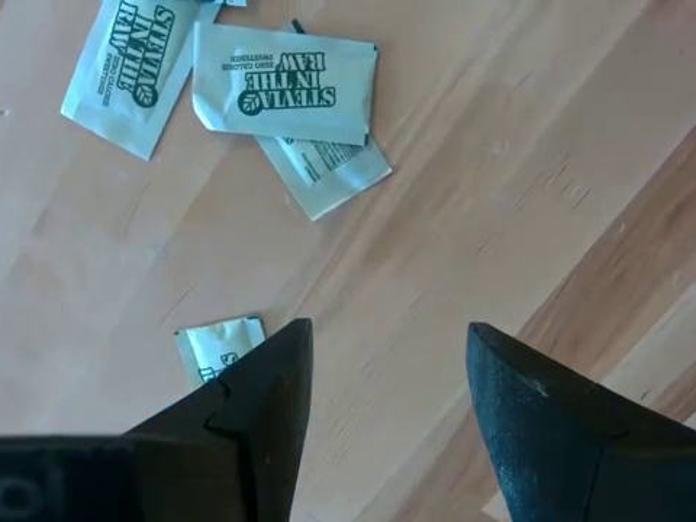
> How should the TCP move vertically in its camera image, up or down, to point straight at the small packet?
down
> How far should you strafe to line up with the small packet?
left by 66 millimeters
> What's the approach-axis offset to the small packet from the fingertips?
72 millimeters
